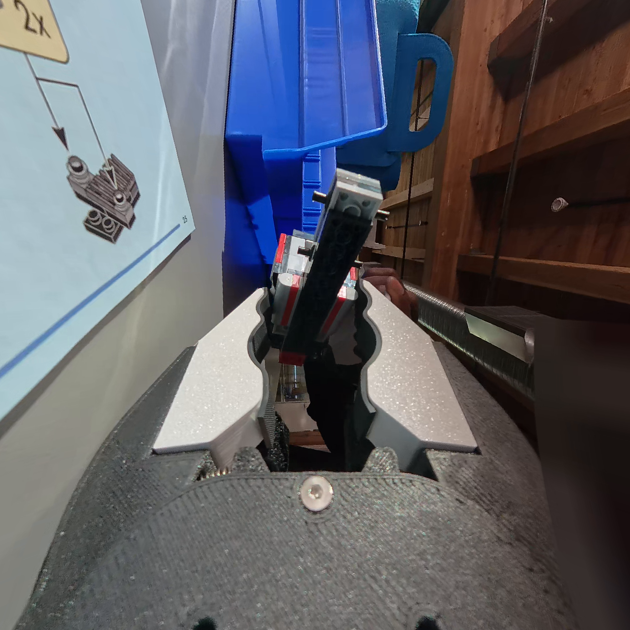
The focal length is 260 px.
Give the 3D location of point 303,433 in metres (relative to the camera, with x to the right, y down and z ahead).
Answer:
(-0.060, 0.627, 1.402)

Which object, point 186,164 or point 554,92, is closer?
point 186,164

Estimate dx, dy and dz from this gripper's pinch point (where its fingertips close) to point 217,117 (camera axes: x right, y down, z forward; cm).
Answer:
(-5.9, -10.2, 0.6)

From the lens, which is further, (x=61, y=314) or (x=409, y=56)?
(x=409, y=56)

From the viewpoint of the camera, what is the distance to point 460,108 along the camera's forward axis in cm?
332.9

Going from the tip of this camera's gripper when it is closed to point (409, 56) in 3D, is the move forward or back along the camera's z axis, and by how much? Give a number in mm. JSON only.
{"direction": "forward", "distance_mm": 326}

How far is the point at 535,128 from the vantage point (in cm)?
288.5

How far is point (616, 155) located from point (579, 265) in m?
0.917

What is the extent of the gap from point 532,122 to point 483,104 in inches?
28.38

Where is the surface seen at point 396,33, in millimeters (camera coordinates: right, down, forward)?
(144, -500, 470)

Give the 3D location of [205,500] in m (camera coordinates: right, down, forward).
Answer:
(-0.020, 0.035, 0.049)

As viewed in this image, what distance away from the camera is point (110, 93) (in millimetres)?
66

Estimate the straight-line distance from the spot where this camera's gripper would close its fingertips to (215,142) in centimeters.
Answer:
10.3

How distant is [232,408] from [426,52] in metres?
0.675

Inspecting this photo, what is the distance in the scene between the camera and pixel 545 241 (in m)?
2.796

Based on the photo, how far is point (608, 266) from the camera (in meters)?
2.079

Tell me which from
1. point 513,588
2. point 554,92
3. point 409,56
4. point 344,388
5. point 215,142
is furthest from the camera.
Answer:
point 554,92

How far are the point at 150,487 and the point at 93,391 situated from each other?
1.03 inches

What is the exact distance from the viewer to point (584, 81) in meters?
2.388

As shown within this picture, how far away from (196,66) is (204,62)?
0.018 meters

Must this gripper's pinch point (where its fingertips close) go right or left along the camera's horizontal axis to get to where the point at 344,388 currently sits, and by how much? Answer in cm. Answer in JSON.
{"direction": "right", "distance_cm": 3.5}

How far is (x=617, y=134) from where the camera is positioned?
2079 mm

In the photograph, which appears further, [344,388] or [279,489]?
[344,388]

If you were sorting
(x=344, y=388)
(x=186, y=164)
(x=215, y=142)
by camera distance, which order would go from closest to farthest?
(x=186, y=164), (x=215, y=142), (x=344, y=388)

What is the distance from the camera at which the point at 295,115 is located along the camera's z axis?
17.1 cm

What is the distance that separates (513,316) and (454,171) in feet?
7.880

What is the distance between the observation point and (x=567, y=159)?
2552mm
